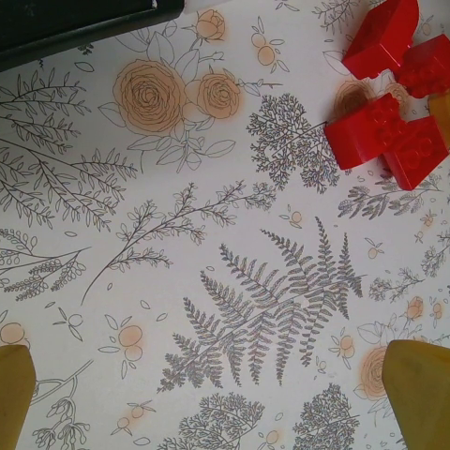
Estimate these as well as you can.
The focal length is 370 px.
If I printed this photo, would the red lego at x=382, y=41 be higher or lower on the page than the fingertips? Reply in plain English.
In the photo, the red lego at x=382, y=41 appears higher than the fingertips.
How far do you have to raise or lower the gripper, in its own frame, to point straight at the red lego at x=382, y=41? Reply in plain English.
Shift 8 cm up.
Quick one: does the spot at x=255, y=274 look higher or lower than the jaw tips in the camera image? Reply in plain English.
In the camera image, the spot at x=255, y=274 appears higher than the jaw tips.
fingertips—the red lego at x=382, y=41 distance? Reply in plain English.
Distance is 22 cm.
